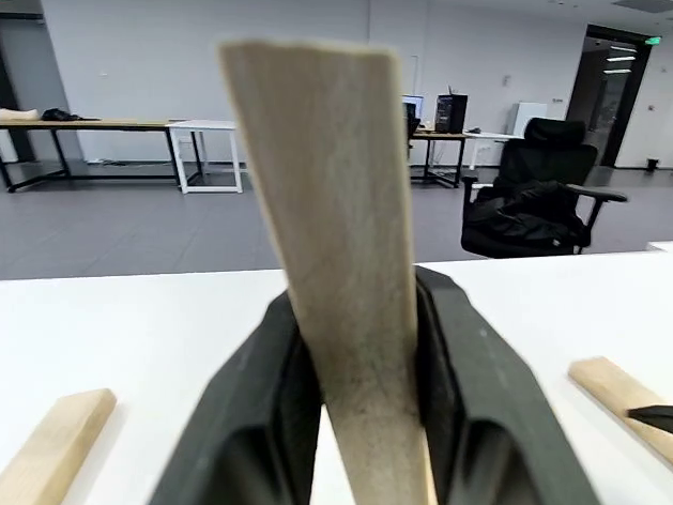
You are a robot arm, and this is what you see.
### What's the camera's distance to point 416,419?
7.1 cm

### Length of the straight line joining point 315,242 and point 388,317?
2.1 cm

### Give the depth of point 388,317 relative to the camera.
6.4 cm

### which is deeper point 594,427 or point 444,281
Point 594,427

### Quick one: depth of point 436,300?
7.0 cm

### Checking: how far is point 315,242 from my camera right now?
5.9 cm

